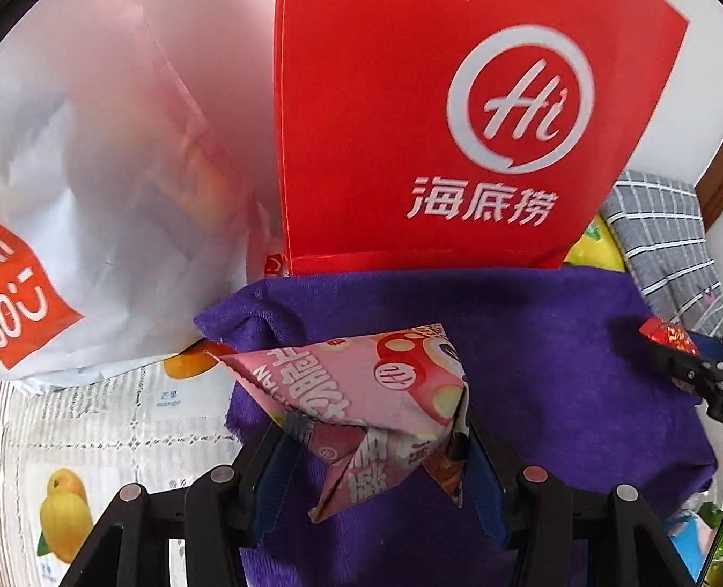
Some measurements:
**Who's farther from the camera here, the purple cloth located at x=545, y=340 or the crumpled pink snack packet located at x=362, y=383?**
The purple cloth is further away.

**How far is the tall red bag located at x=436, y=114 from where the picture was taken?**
12.8 cm from the camera.

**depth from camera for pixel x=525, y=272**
22.0 cm from the camera.

